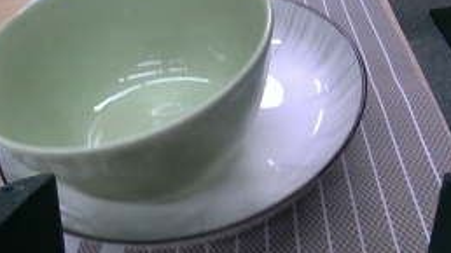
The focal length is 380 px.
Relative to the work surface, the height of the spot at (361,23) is zero centimetres.
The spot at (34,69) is five centimetres above the work surface.
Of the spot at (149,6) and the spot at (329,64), the spot at (149,6) is higher.
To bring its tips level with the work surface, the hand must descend six centimetres.
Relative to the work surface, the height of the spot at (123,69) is three centimetres.
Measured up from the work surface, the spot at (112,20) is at five centimetres.
